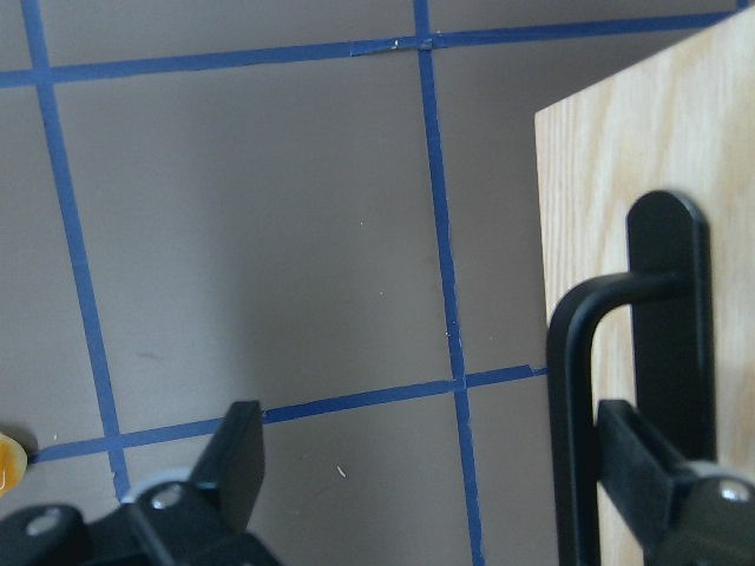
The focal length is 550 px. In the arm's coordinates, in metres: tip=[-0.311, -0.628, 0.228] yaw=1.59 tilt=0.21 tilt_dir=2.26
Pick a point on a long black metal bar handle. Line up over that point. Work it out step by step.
Long black metal bar handle: at (578, 315)
Spot straight below the gripper: (360, 314)
Offset right in the picture ~ 0.036 m
Offset up in the picture ~ 0.030 m
Picture right, in the arm's axes = (cos(yaw), sin(yaw)) = (cos(1.59), sin(1.59)) = (-0.019, 1.000)
Picture up, in the arm's axes = (-sin(yaw), cos(yaw)) = (-1.000, -0.019)
Move = offset right * picture right + offset up * picture up = 0.036 * (-0.019, 1.000) + 0.030 * (-1.000, -0.019) = (-0.031, 0.035) m
Target = tip + move = (-0.311, -0.628) + (-0.031, 0.035) = (-0.342, -0.593) m
Distance to move = sqrt((-0.031)**2 + 0.035**2) = 0.047 m
Lined up before the move (within 0.02 m)? 0.047 >= 0.02, so no
